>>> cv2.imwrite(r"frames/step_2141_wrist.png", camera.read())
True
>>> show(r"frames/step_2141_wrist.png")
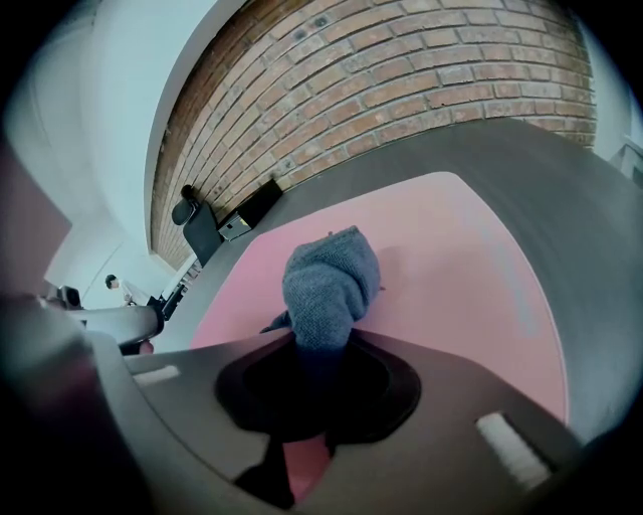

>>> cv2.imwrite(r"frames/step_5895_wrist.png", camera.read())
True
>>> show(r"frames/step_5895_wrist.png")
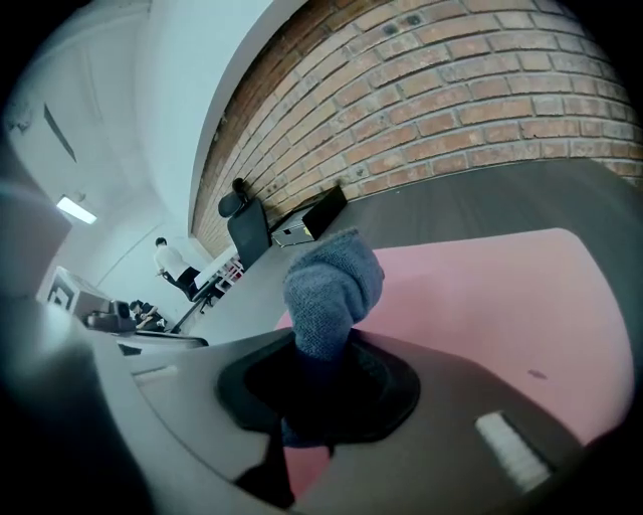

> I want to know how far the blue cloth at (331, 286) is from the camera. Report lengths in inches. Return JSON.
{"estimate_in": 3.4}
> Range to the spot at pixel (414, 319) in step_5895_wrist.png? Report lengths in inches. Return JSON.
{"estimate_in": 5.5}
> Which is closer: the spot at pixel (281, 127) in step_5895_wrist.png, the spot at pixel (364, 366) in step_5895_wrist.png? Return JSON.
{"estimate": "spot at pixel (364, 366) in step_5895_wrist.png"}
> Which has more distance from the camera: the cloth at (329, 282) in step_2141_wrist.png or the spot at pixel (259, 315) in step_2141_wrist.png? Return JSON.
{"estimate": "spot at pixel (259, 315) in step_2141_wrist.png"}
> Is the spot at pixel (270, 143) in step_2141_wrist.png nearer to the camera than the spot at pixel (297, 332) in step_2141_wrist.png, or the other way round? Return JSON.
{"estimate": "spot at pixel (297, 332) in step_2141_wrist.png"}
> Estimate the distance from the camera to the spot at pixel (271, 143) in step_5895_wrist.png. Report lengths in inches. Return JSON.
{"estimate_in": 22.6}
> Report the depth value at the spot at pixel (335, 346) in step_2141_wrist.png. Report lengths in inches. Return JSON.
{"estimate_in": 2.9}
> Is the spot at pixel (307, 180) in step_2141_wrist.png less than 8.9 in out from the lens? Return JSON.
{"estimate": false}
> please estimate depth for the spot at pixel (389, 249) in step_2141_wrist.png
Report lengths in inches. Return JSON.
{"estimate_in": 5.6}
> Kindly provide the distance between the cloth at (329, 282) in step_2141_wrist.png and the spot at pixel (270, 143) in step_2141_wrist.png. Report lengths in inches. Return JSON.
{"estimate_in": 24.6}
